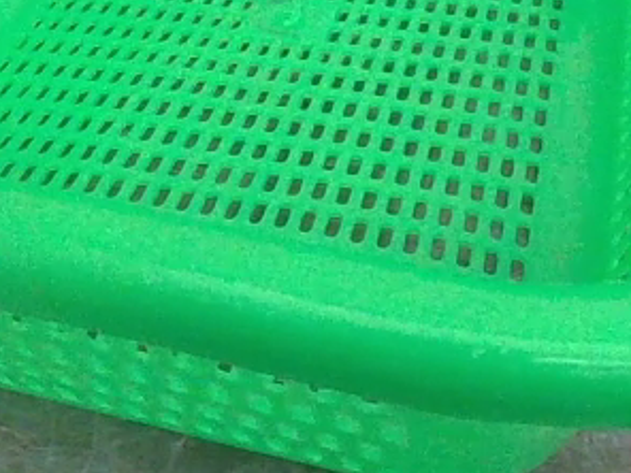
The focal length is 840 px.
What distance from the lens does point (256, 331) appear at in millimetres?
81

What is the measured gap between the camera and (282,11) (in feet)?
0.932

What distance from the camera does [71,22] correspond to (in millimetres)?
283

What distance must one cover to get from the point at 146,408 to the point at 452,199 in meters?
0.101

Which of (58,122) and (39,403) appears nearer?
(39,403)

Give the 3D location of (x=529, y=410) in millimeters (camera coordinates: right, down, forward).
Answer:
(20, 16, 78)

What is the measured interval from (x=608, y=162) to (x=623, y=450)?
0.079 metres

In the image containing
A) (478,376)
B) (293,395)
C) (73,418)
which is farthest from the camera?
(73,418)

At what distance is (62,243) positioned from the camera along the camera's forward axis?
0.279ft

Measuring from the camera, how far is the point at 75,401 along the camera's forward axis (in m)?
0.170

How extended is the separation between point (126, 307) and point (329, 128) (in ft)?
0.535

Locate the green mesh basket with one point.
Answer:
(241,301)

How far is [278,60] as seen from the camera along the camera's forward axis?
0.869ft

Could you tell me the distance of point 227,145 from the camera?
23.7 centimetres

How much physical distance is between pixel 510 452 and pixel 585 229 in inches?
3.41

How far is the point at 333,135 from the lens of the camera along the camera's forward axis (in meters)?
0.240

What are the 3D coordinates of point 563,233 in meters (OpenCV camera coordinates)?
(0.061, 0.000, 0.212)

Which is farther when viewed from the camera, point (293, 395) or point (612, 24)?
point (612, 24)
